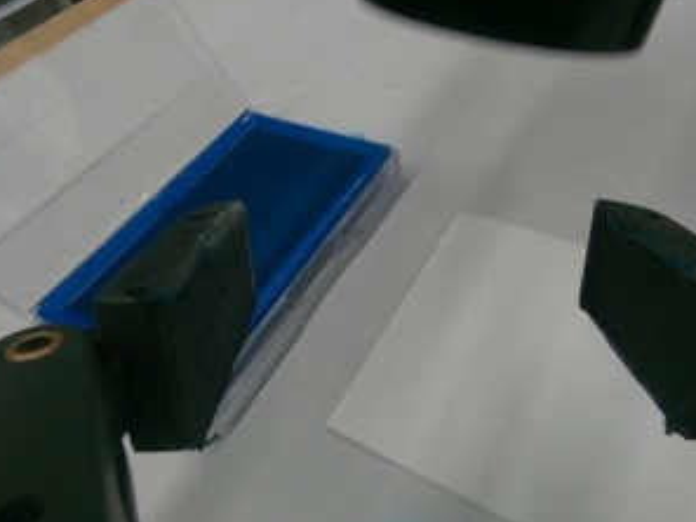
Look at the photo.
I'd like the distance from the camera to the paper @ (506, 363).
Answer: Around 6.6 inches.
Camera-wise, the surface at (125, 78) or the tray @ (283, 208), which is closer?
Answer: I'd say the tray @ (283, 208).
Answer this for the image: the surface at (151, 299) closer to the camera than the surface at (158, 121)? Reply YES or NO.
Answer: YES.
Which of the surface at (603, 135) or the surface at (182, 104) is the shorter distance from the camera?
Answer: Should be the surface at (603, 135).
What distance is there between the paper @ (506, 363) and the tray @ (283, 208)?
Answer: Estimated: 4.3 inches.
